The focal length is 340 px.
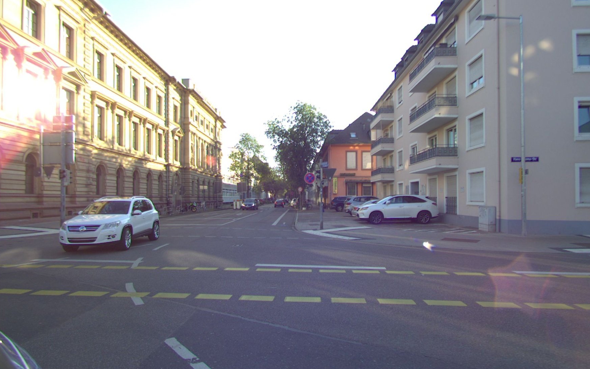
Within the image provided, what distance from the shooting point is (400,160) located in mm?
28998

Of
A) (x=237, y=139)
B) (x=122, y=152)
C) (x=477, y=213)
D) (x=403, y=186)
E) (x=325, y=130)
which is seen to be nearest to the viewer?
(x=477, y=213)

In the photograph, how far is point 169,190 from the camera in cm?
4157

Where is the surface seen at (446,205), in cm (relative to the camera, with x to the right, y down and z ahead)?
(879, 118, 1964)

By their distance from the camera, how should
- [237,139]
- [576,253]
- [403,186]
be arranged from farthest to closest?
[237,139], [403,186], [576,253]

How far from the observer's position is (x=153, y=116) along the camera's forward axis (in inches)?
1518

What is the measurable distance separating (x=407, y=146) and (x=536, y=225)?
44.9ft

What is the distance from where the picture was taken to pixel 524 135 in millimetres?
13482

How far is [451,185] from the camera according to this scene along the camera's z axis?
760 inches

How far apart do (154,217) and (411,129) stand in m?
16.8

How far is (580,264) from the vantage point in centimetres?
793

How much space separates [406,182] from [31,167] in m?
26.3

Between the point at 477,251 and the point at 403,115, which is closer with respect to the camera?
the point at 477,251

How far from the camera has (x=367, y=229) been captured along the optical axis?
54.5 ft

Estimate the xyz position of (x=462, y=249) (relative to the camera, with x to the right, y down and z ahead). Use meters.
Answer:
(5.20, 1.98, 10.56)

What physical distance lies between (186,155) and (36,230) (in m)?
29.9

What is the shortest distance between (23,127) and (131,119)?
47.1ft

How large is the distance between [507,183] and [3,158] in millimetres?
25126

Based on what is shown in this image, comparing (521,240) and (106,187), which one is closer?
(521,240)

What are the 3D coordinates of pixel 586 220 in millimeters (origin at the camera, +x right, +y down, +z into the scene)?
(11553, 1397, 13582)

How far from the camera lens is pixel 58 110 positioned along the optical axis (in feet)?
74.1

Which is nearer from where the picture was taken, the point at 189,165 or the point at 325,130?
the point at 325,130

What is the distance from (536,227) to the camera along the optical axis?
1369cm
